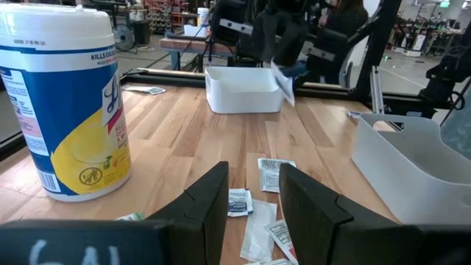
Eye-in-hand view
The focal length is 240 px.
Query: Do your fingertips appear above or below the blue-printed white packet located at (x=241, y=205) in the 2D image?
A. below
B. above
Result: B
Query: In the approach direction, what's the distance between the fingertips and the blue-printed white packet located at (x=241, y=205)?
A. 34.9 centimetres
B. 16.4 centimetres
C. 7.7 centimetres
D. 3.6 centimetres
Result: B
